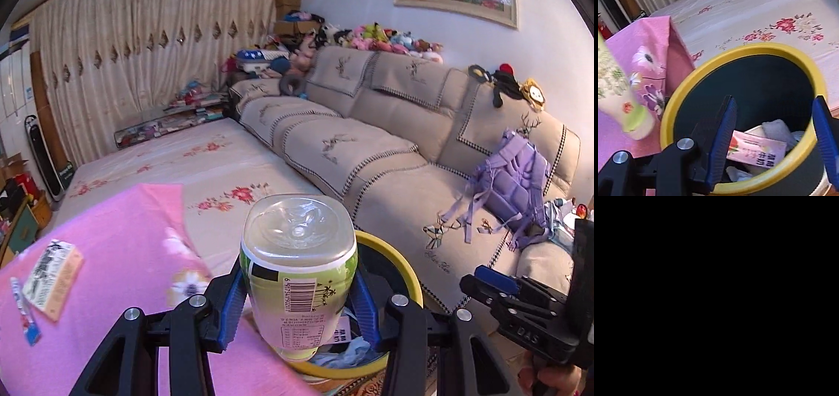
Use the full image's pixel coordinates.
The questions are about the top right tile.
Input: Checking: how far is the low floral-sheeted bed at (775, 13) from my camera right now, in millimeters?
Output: Around 1275 mm.
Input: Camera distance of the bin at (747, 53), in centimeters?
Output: Around 34.9 cm.
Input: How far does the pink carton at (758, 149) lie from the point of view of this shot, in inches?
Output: Around 13.7 in.
